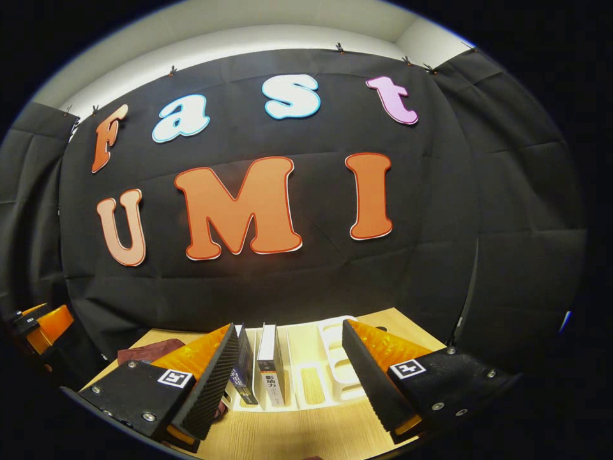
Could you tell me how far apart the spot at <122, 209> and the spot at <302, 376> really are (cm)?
They're about 81.6 cm apart.
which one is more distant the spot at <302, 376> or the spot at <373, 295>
The spot at <373, 295>.
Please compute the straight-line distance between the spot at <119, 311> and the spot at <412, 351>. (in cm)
Estimated: 97.2 cm.
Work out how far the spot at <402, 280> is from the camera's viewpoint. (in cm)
Looks like 71.3 cm.
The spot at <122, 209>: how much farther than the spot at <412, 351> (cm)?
Close to 38.6 cm.
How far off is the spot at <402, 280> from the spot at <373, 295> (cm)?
Around 13.4 cm.
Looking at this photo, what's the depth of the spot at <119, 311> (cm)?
About 51.1 cm from the camera.
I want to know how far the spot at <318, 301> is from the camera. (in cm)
That's 67.8 cm.
